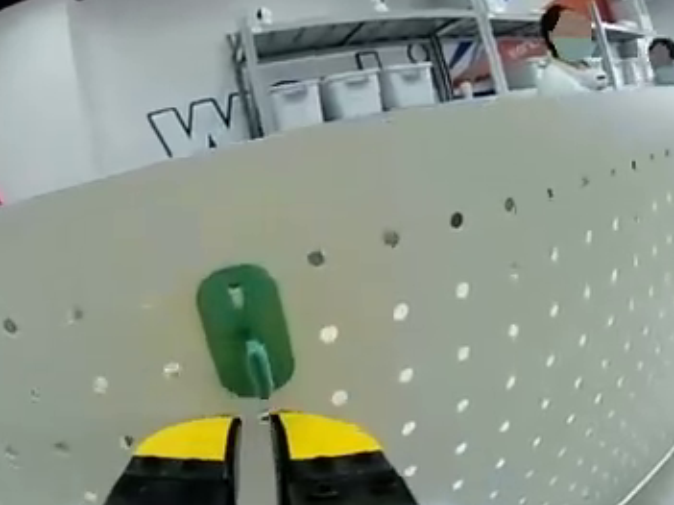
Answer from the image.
Range to pixel x=214, y=33? [m] Return JSON.
Answer: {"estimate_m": 2.26}
Range to pixel x=302, y=177? [m] Return JSON.
Answer: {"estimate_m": 0.12}
Range to pixel x=37, y=231? [m] Return JSON.
Answer: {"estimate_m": 0.10}
Range to pixel x=333, y=72? [m] Return JSON.
Answer: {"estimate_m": 2.55}
Range to pixel x=496, y=29? [m] Return JSON.
Answer: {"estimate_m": 2.50}
Range to pixel x=461, y=81? [m] Return JSON.
Answer: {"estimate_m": 2.77}
depth of pixel x=106, y=0
[m] Return JSON.
Answer: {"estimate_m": 1.99}
